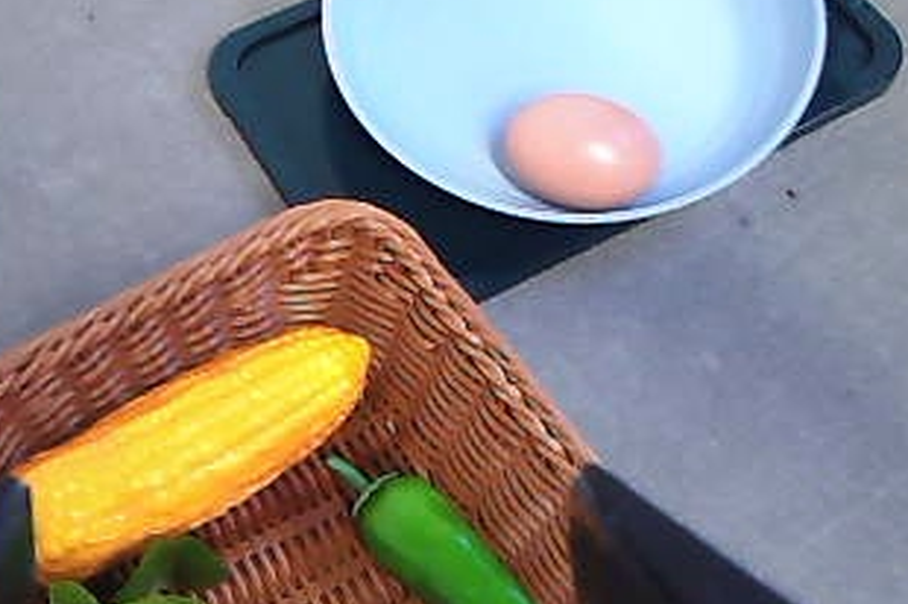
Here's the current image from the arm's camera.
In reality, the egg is 6.2 centimetres wide.
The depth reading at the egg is 51.6 centimetres.
